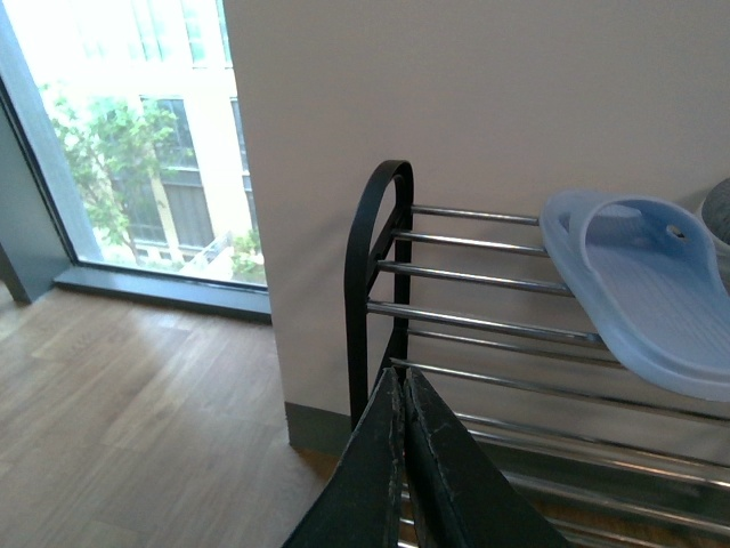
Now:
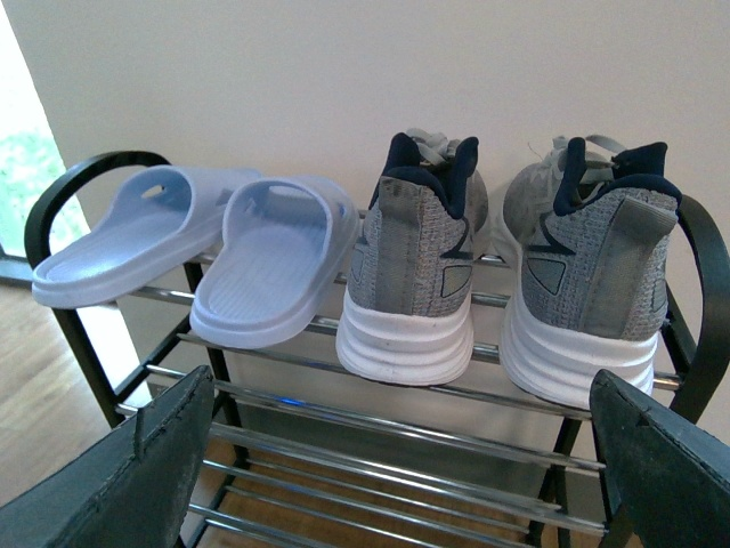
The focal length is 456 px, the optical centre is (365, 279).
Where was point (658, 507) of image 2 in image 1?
on the gripper
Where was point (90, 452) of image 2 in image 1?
on the gripper
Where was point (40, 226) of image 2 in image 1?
moved
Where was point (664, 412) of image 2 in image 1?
on the gripper
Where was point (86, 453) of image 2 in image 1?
on the gripper
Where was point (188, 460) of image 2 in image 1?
on the gripper
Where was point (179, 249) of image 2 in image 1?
moved
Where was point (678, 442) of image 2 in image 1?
on the gripper
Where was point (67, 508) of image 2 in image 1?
on the gripper
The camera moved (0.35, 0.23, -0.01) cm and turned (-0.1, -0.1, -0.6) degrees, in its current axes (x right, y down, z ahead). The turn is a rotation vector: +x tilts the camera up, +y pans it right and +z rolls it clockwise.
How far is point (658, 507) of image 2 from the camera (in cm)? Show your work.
Match in image 1: it moves with the camera, so can't triangulate
Depth by eye: about 7.8 cm
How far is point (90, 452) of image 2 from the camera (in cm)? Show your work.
Match in image 1: it moves with the camera, so can't triangulate
Depth by eye: about 6.8 cm
